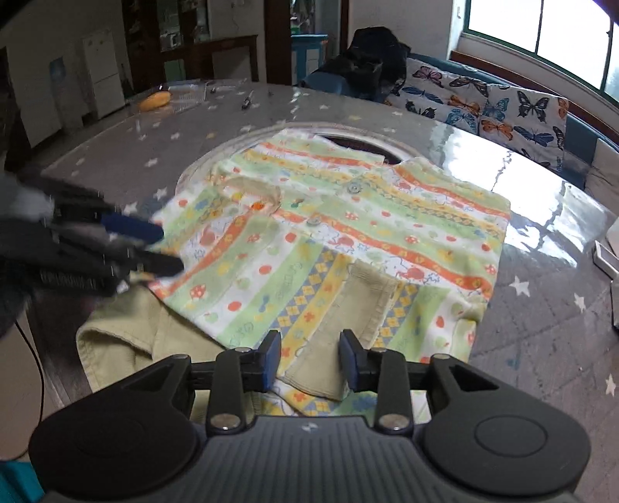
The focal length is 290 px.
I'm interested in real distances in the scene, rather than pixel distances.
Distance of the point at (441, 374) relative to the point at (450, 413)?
~0.024 m
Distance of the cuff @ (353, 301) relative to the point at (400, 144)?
~0.317 m
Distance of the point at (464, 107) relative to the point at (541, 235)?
~1.608 m
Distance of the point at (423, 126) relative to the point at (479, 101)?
~1.413 m
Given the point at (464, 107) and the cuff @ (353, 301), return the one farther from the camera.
the point at (464, 107)
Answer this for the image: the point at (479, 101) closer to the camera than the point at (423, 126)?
no
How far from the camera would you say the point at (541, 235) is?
~0.264 m
